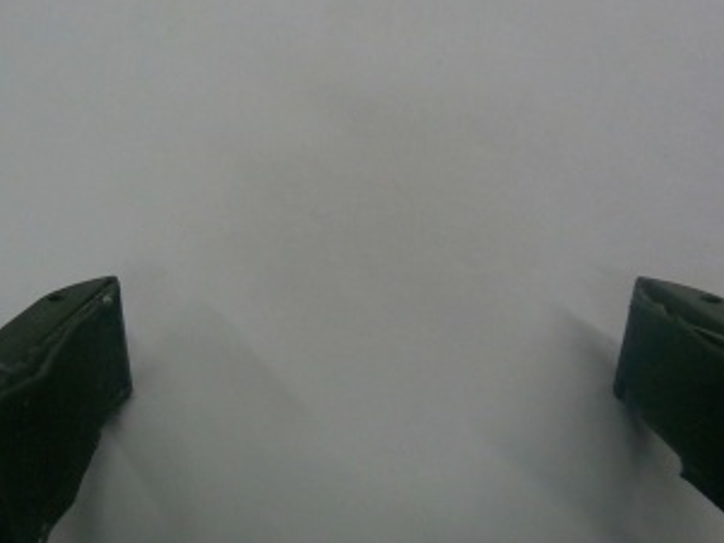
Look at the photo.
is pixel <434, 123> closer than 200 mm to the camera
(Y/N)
Y
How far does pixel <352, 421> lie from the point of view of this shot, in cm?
about 10.9 cm
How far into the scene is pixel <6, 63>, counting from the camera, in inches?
about 5.4 in
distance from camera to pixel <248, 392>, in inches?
about 4.3 in
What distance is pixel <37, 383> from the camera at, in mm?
about 62 mm
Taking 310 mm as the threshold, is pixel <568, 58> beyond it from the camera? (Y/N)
N
